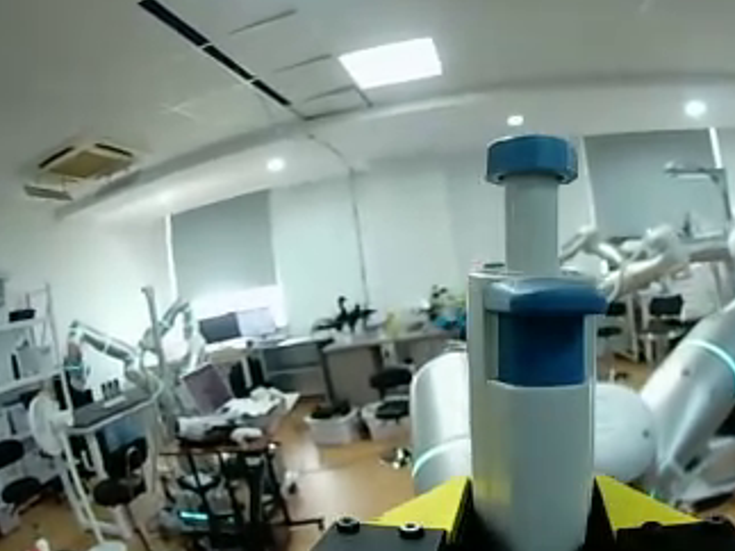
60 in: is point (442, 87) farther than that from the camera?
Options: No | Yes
Yes
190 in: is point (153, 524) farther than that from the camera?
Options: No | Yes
No
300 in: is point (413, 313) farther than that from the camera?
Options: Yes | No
No
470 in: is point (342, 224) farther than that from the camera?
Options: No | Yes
No
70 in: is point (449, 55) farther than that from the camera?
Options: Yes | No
Yes
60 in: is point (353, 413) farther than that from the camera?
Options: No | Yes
Yes
